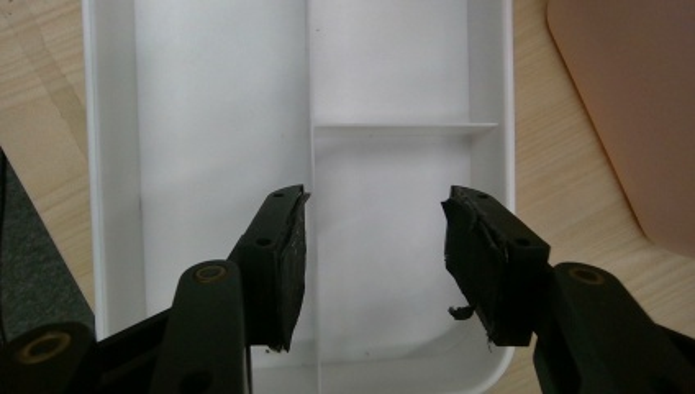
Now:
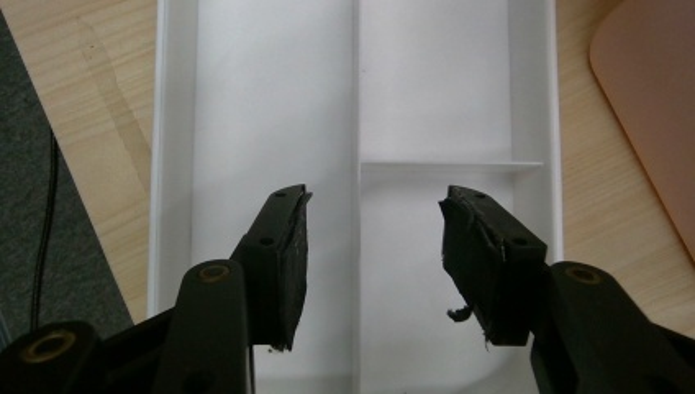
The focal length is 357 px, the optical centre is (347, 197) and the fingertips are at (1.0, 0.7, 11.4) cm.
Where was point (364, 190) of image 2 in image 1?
[320, 155]
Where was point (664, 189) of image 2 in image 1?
[612, 148]
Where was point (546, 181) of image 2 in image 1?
[500, 141]
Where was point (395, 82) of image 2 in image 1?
[351, 42]
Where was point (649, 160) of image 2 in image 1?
[600, 120]
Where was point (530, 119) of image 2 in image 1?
[486, 79]
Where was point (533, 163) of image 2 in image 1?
[489, 124]
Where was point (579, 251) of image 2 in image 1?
[533, 212]
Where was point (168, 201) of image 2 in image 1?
[109, 182]
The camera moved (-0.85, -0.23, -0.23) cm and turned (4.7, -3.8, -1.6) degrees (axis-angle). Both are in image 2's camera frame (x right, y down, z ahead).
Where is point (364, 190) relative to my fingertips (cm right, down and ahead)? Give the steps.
In image 1: (320, 155)
Lens distortion: small
Corrected for the turn = (320, 155) rotated by (-4.7, 3.8, 1.6) degrees = (345, 184)
Parallax in x = 345 − 364 = -19 px
Pixels from centre = 345 − 347 = -2 px
Depth = (focal length × move right − pixels from centre × move ahead) / parallax = (357 × (-0.85) − (-2) × (-0.23)) / (-19) = (-303.45 − 0.46) / (-19) = -303.91 / (-19) = 16.0 cm
Right of the camera = (x − centre x) × depth / focal length = (364 − 347) × 16.0 / 357 = 0.8 cm
Down from the camera = (y − centre y) × depth / focal length = (190 − 197) × 16.0 / 357 = -0.3 cm
From the fingertips = (right, down, depth) − fingertips = (0.8, -0.3, 16.0) − (1.0, 0.7, 11.4) = (-0.2, -1.0, 4.6) cm
Between the fingers? no
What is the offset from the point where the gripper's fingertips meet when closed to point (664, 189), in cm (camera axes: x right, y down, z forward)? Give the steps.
In image 1: (612, 148)
Lens distortion: small
Corrected for the turn = (612, 148) rotated by (-4.7, 3.8, 1.6) degrees = (649, 184)
Parallax in x = 649 − 664 = -15 px
Pixels from centre = 649 − 347 = 302 px
Depth = (focal length × move right − pixels from centre × move ahead) / parallax = (357 × (-0.85) − 302 × (-0.23)) / (-15) = (-303.45 − (-69.46)) / (-15) = -233.99 / (-15) = 15.6 cm
Right of the camera ≈ 14.0 cm
Down from the camera ≈ -0.3 cm
From the fingertips = (right, down, depth) − fingertips = (14.0, -0.3, 15.6) − (1.0, 0.7, 11.4) = (13.0, -1.0, 4.2) cm
Between the fingers? no
